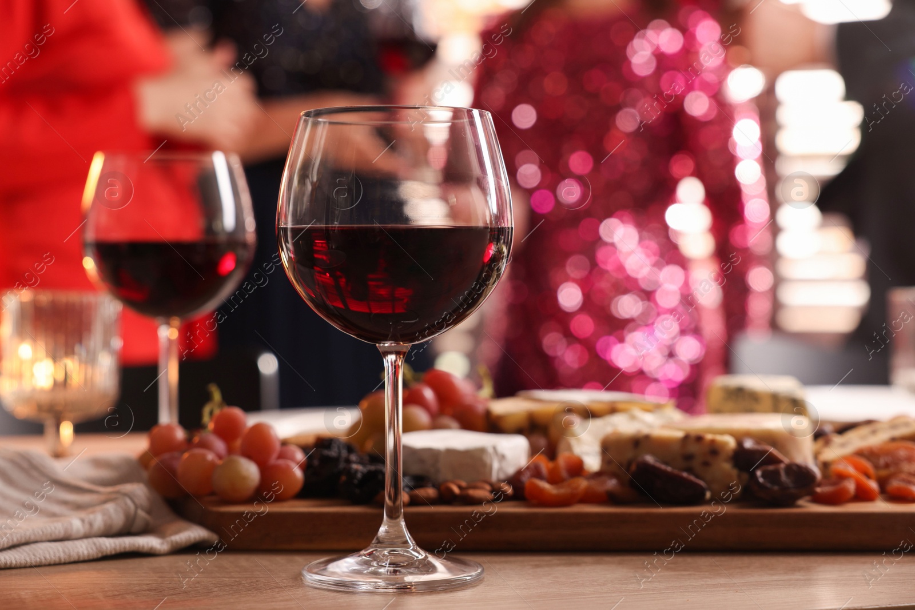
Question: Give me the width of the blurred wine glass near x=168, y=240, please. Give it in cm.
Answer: About 10.3 centimeters, judging by the image.

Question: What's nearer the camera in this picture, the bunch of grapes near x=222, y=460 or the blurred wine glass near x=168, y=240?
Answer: The bunch of grapes.

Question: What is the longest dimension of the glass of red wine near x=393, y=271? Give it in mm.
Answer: 210 millimeters or so.

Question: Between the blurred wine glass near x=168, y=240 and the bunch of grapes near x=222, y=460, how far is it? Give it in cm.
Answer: ~17.6 centimeters

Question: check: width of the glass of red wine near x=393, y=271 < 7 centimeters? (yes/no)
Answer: no

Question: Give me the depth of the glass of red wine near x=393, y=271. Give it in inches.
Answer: Maybe 24.7 inches.

